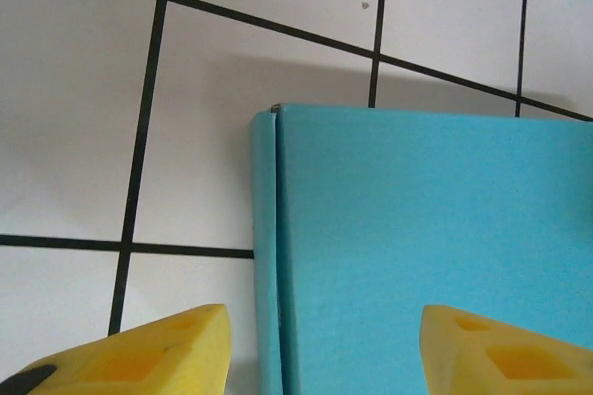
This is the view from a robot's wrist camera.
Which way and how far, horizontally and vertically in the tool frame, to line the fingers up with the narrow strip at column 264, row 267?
Left: 2.2 cm, down: 2.5 cm.

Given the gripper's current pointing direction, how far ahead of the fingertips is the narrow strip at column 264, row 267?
5.1 cm.

